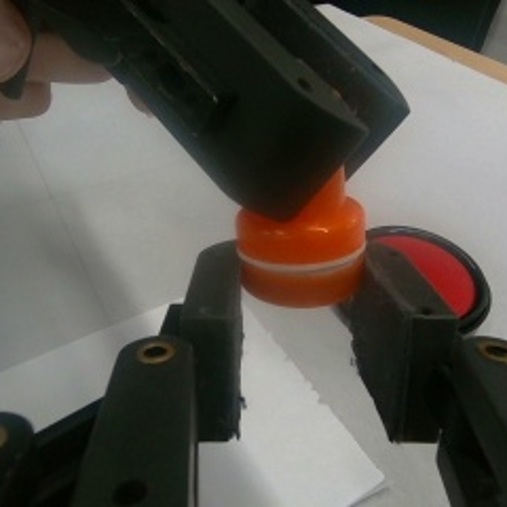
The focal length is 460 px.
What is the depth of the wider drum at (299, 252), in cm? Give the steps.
Actual span ≈ 2.4 cm
Edge pixels: (243, 276), (364, 226)
Span in the image = √((364 − 243)² + (276 − 226)²) = 131 px
Distance from the camera = focal length × actual span ÷ span in the image = 460 × 2.4 ÷ 131 = 8.4 cm
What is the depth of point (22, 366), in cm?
17.8
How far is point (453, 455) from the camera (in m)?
0.070
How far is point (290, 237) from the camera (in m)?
0.078
